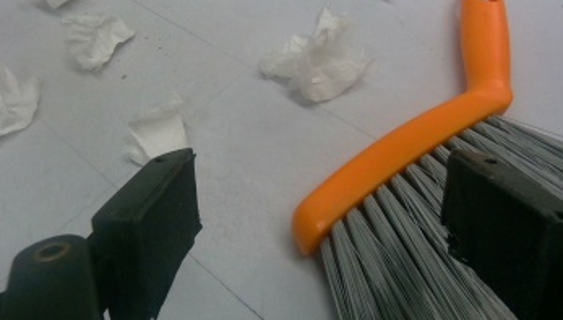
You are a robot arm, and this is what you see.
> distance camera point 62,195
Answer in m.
0.155 meters
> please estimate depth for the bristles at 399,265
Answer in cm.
12.7 centimeters
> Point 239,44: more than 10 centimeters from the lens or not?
yes
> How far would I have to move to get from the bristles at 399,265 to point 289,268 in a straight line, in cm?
4.1 centimeters
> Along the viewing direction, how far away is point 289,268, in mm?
135 millimeters
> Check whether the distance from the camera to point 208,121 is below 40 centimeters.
yes
